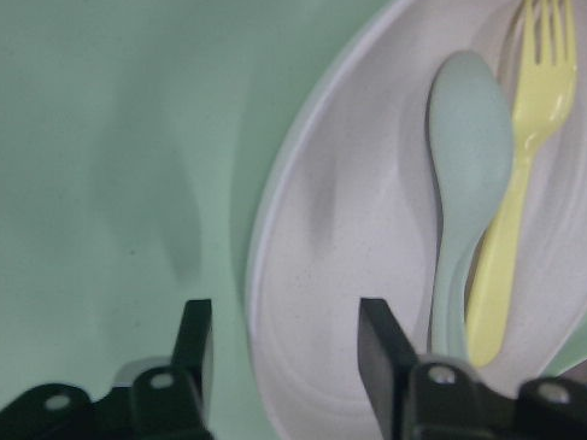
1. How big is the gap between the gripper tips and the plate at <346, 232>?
5.5 cm
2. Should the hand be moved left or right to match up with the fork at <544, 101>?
right
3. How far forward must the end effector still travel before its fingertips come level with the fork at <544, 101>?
5.7 cm
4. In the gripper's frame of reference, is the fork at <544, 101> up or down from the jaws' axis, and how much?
6.3 cm up
